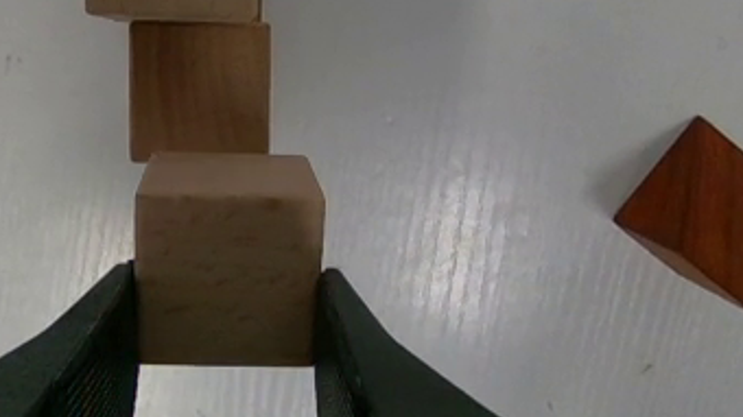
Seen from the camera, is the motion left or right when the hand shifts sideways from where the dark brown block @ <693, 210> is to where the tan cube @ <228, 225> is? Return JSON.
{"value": "left"}
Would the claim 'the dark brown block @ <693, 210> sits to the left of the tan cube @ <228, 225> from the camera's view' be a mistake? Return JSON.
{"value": "yes"}
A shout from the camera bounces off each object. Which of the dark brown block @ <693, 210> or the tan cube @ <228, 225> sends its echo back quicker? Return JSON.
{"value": "the tan cube"}
